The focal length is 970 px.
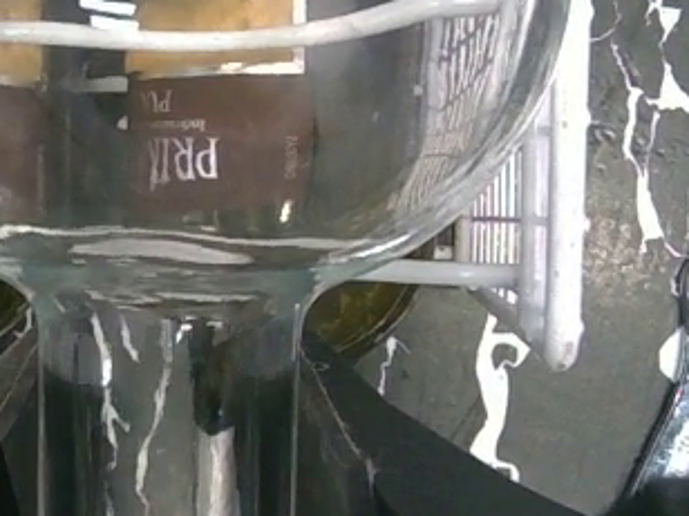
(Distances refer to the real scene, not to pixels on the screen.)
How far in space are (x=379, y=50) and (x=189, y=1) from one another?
20 millimetres

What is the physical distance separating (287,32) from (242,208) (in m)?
0.018

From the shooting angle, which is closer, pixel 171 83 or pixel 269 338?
pixel 171 83

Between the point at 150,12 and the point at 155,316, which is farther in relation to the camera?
the point at 155,316

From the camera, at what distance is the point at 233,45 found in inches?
3.65

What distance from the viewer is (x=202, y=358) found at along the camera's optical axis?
113 millimetres

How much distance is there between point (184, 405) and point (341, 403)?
19 mm

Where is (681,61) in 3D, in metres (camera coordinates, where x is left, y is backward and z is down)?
(-0.087, -0.270, -0.052)

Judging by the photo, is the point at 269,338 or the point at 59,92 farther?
the point at 269,338

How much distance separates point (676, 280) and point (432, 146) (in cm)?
18.4

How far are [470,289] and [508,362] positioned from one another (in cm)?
2.3

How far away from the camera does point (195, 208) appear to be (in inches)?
3.82

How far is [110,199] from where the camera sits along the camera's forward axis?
96 millimetres

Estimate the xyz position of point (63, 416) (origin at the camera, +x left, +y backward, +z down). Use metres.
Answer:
(0.034, -0.115, 0.019)

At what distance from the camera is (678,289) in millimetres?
272

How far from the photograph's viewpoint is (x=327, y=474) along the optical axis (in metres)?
0.096

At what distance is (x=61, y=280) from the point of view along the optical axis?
10.5cm

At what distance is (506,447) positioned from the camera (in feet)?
0.901

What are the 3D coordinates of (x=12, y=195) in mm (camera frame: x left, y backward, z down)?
(34, -96, -6)

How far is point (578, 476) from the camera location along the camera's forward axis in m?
0.275

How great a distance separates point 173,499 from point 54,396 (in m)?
0.019
